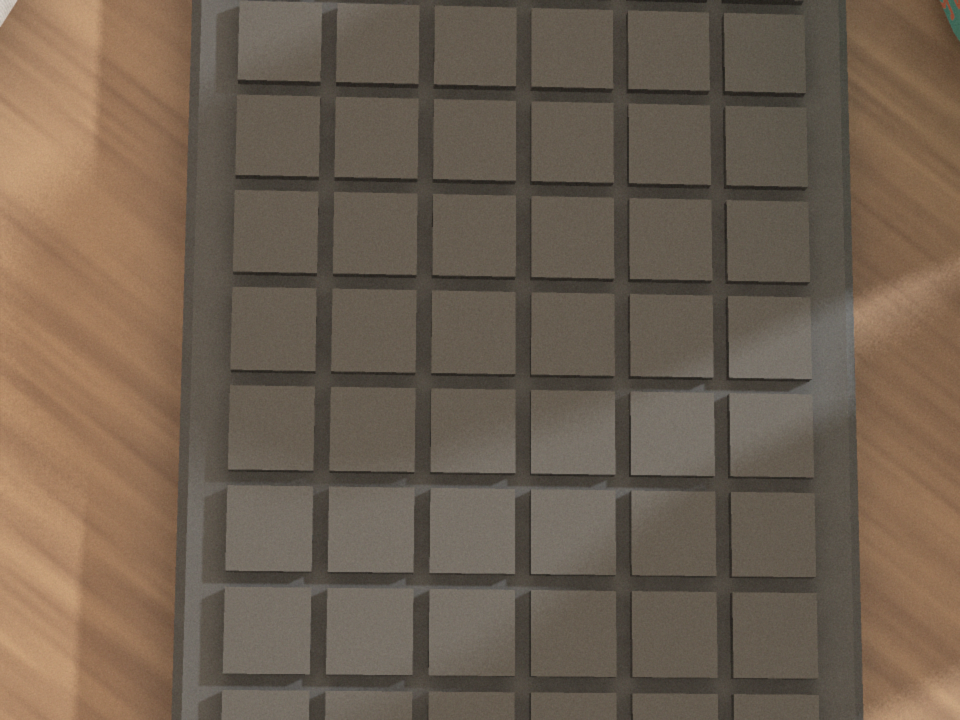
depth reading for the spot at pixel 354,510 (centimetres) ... 45
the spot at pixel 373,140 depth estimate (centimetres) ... 46
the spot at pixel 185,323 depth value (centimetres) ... 45
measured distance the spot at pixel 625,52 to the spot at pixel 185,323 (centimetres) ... 10
